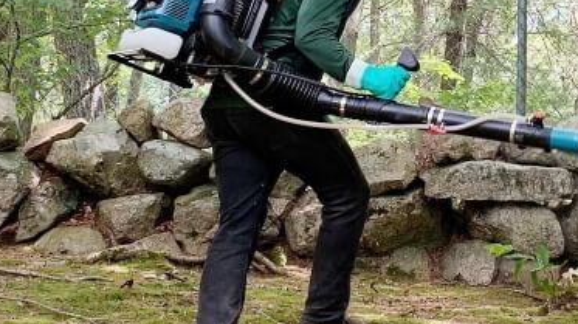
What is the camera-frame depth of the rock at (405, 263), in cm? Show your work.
Opposite edges: (383, 265), (434, 265)
Physical span across the line of sight ≈ 36.9 cm
Span in pixels = 434 - 383 = 51 px
Focal length ≈ 850 px
Depth = focal length × physical span / span in pixels = 850 × 36.9 / 51 = 615.0 cm
